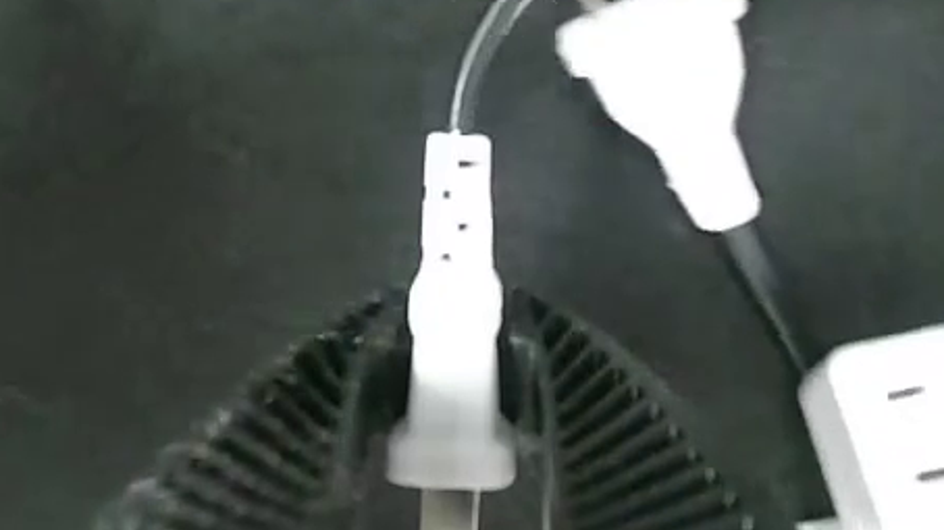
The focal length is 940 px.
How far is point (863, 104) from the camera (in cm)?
14.7
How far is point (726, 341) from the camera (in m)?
0.16
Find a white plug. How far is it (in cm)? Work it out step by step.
Location: (658, 55)
Opposite edges: (618, 121), (740, 20)
Apparent span = √((740 − 618)² + (121 − 20)²) = 158 px
True span ≈ 2.2 cm
Depth = focal length × true span / apparent span = 940 × 2.2 / 158 = 13.1 cm
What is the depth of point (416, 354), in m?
0.12
